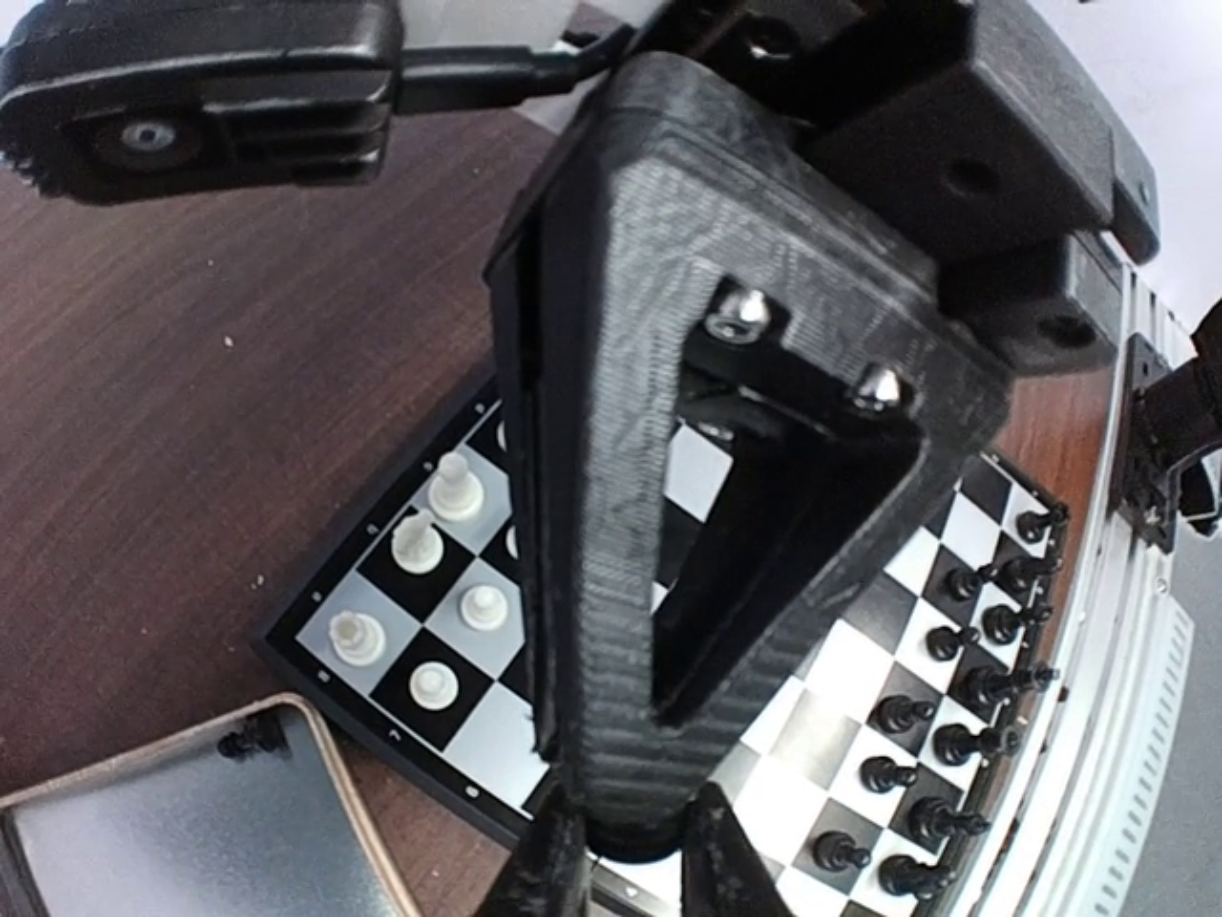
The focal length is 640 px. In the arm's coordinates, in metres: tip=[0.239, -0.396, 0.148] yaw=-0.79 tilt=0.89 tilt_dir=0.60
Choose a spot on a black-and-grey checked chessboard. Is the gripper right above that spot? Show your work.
Black-and-grey checked chessboard: at (791, 782)
Where the gripper would land: (635, 810)
Offset right in the image ≈ 0.086 m
Offset up in the image ≈ 0.000 m
Image right, in the arm's axes = (cos(yaw), sin(yaw)) = (cos(-0.79), sin(-0.79)) = (0.704, -0.710)
Image up, in the arm's axes = (-sin(yaw), cos(yaw)) = (0.710, 0.704)
Move = offset right · image right + offset up · image up = 0.086 · (0.704, -0.710) + 0.000 · (0.710, 0.704) = (0.061, -0.061) m
New position = tip + move = (0.239, -0.396) + (0.061, -0.061) = (0.300, -0.457) m
Length of the move = √(0.061² + (-0.061)²) = 0.086 m
Lined up (within 0.02 m)? 0.086 ≥ 0.02, so no
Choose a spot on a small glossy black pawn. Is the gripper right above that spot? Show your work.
Small glossy black pawn: at (944, 640)
Where the gripper would land: (635, 810)
Offset right in the image ≈ 0.161 m
Offset up in the image ≈ 0.053 m
Image right, in the arm's axes = (cos(yaw), sin(yaw)) = (cos(-0.79), sin(-0.79)) = (0.704, -0.710)
Image up, in the arm's axes = (-sin(yaw), cos(yaw)) = (0.710, 0.704)
Move = offset right · image right + offset up · image up = 0.161 · (0.704, -0.710) + 0.053 · (0.710, 0.704) = (0.151, -0.077) m
New position = tip + move = (0.239, -0.396) + (0.151, -0.077) = (0.390, -0.473) m
Length of the move = √(0.151² + (-0.077)²) = 0.169 m
Lined up (within 0.02 m)? 0.169 ≥ 0.02, so no
